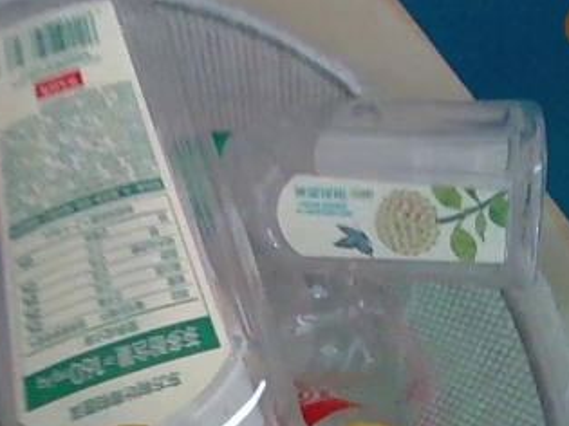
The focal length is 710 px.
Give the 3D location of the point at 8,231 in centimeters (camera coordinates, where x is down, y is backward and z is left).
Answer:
(0.4, -16.2, 6.5)

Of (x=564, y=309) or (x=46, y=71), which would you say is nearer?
(x=46, y=71)

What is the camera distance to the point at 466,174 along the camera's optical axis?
0.783 feet

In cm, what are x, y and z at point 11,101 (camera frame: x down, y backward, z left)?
(-2.9, -17.7, 7.0)

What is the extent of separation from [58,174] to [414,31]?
617 mm

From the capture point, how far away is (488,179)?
23.7 cm

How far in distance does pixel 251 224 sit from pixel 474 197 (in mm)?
80

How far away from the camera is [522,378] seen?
0.278 metres

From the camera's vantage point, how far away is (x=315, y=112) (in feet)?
0.902

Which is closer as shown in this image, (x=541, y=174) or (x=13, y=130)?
(x=13, y=130)

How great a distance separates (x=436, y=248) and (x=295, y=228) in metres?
0.050

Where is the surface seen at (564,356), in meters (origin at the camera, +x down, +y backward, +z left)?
(0.053, -0.271, -0.103)

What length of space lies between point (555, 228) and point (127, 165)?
642mm

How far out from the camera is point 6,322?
15.6cm

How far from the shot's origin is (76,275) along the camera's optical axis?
0.498 ft

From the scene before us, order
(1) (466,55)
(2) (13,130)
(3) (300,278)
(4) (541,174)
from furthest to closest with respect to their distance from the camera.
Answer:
(1) (466,55)
(3) (300,278)
(4) (541,174)
(2) (13,130)

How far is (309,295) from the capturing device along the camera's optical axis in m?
0.280

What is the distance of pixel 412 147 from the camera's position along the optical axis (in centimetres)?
24.6

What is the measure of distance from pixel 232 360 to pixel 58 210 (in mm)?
52

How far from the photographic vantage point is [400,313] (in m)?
0.310

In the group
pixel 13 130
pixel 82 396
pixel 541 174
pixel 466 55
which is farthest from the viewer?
pixel 466 55

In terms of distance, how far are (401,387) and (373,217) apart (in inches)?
3.67

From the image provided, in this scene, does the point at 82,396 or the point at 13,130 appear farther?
the point at 13,130
